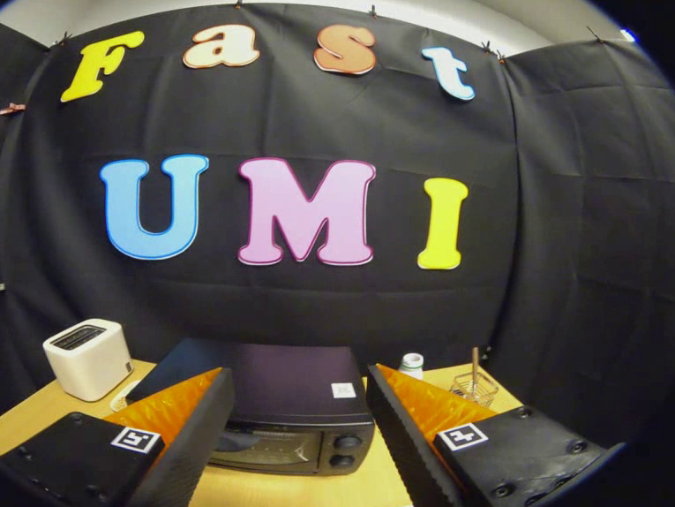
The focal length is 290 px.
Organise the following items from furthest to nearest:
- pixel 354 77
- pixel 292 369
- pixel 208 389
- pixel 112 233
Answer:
pixel 354 77
pixel 112 233
pixel 292 369
pixel 208 389

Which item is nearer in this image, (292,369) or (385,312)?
(292,369)

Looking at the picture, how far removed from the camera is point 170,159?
65.7cm

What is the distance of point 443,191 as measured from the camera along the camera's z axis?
2.737 feet

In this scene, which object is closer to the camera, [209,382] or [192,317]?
[209,382]

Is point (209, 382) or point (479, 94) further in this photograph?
point (479, 94)

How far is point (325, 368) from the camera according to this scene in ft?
1.392

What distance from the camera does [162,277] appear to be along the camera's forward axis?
68.7cm

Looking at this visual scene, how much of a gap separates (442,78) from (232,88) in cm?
72.5

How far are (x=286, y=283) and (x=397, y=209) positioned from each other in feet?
1.279

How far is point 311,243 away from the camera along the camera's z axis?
767 mm

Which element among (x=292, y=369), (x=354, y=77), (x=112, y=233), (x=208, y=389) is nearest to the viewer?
(x=208, y=389)

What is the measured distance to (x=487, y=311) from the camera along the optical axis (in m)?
0.920

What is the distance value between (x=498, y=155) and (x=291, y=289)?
2.891 feet

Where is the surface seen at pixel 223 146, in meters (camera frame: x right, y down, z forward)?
(-0.301, -0.335, 0.689)

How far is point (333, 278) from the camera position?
2.588ft

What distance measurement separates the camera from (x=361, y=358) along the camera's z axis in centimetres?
83.0

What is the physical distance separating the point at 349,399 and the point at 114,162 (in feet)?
2.897

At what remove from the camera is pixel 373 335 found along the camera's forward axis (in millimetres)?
831

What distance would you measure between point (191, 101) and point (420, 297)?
0.956 metres

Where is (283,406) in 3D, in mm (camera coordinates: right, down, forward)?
(-61, 220, 310)

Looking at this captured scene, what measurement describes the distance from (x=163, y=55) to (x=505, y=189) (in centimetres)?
128.7

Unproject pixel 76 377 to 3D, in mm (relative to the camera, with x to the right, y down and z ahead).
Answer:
(-503, 292, 338)
